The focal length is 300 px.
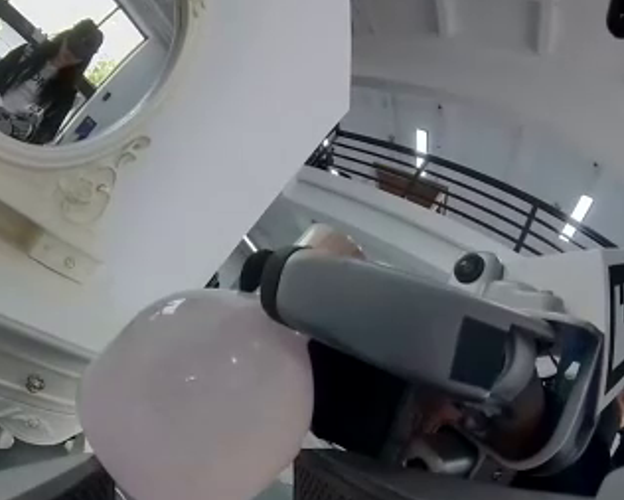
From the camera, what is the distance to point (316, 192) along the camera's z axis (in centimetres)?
369.3

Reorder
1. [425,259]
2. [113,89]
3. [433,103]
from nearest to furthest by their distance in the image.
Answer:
[113,89], [425,259], [433,103]

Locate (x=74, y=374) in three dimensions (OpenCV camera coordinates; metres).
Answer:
(-0.370, 0.193, 0.342)

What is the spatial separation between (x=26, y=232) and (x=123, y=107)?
0.405 meters

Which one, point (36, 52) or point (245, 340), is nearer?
point (245, 340)

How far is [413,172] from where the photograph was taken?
12.260ft

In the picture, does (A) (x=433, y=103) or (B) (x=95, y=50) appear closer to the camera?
(B) (x=95, y=50)

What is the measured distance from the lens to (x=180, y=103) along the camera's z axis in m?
0.740

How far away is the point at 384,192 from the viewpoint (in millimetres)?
3472

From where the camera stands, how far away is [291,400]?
0.083 meters

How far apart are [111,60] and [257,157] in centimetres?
59.9

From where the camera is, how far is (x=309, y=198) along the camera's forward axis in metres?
3.676

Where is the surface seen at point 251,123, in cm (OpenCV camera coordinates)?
(-18.6, -43.8, 99.9)

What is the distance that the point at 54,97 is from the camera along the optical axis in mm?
497

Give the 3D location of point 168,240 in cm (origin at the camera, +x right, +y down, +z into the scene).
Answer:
(-46.0, -4.5, 90.3)

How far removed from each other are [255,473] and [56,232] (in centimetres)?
68.0

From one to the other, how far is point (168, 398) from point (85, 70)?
2.704ft

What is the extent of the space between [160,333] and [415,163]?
4221 millimetres

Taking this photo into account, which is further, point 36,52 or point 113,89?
point 113,89

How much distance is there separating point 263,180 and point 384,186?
9.422ft

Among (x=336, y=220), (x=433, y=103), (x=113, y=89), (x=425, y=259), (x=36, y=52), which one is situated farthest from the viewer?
(x=433, y=103)

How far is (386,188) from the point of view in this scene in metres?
3.782

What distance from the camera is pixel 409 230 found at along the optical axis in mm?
3227
